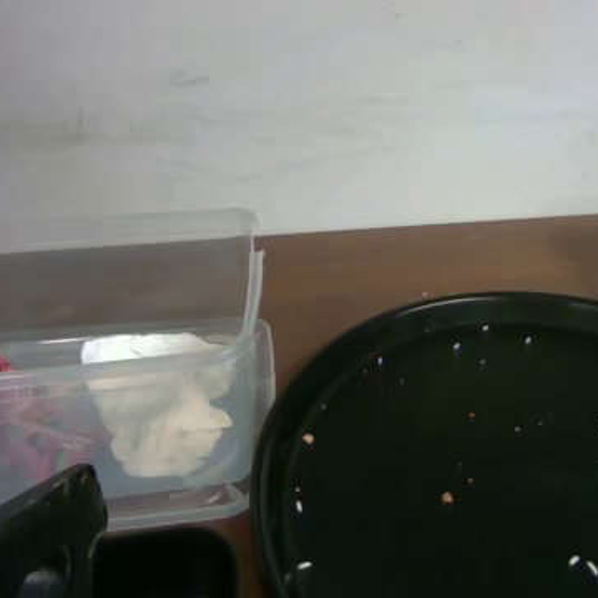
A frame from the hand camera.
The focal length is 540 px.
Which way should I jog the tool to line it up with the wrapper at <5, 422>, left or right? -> Left
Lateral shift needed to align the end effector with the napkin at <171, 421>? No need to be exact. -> Left 10 centimeters
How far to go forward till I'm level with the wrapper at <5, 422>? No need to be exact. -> 12 centimeters
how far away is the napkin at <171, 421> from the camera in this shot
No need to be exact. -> 26 centimeters
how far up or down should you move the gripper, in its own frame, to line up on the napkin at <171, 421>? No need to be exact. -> Down 10 centimeters
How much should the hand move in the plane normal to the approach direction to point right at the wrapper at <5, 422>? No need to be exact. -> Left 17 centimeters, down 9 centimeters
